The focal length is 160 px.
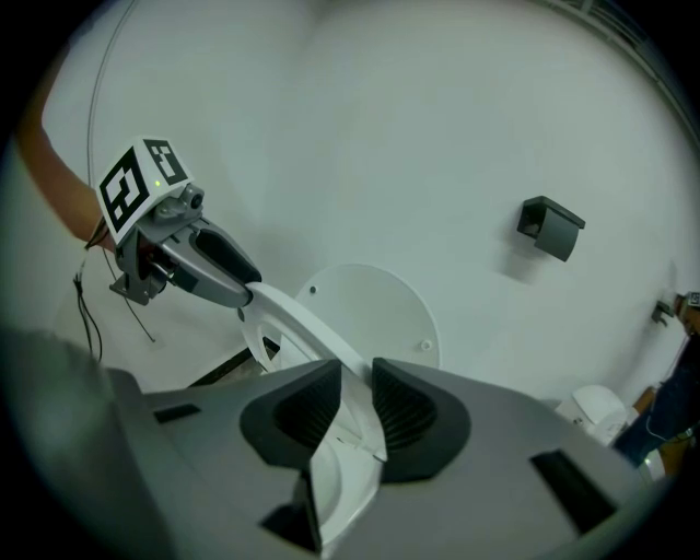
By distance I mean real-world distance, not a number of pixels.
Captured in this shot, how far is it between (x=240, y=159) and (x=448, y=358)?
1162mm

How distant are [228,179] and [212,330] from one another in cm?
70.5

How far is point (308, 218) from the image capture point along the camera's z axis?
640 mm

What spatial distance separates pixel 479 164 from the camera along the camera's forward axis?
14.27 inches

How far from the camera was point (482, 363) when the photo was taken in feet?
1.658

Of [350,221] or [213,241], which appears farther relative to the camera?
[350,221]

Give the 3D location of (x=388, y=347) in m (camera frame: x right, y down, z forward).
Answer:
(0.065, 0.127, 0.287)

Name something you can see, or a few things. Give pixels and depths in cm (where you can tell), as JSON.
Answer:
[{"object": "small dark box", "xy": [549, 229]}, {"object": "lid", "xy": [377, 312], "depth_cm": 29.5}]

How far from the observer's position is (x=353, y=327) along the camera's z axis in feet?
1.053

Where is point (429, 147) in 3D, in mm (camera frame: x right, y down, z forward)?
(235, -409, 406)

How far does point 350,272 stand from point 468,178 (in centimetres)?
46.0

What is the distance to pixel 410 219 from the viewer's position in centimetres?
49.5

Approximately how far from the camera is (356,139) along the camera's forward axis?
482 millimetres

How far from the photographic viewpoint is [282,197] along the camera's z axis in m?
0.665

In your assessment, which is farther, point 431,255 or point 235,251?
point 431,255

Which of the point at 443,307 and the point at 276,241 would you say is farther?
the point at 276,241

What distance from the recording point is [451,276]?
490mm

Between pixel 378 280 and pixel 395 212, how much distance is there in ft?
1.053
